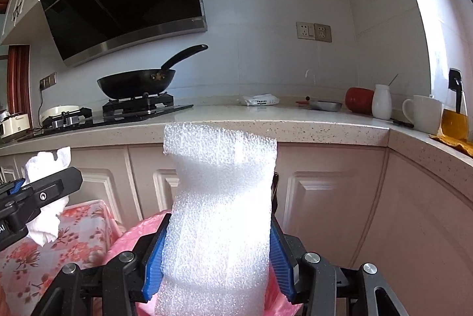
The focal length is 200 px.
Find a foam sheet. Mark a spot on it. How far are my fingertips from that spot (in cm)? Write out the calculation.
Where the fingertips would meet: at (221, 224), depth ≈ 12.9 cm
Foam sheet: at (221, 224), depth ≈ 9.2 cm
Forward = object depth − fingertip depth = 9.2 − 12.9 = -3.7 cm
Right of the fingertips ≈ 0.0 cm
Down from the fingertips ≈ -1.1 cm
Distance = √(forward² + right² + down²) = √((-3.7)² + 0.0² + (-1.1)²) = 3.9 cm
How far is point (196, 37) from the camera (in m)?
0.811
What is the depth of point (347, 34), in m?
0.672
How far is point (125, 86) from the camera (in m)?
0.581
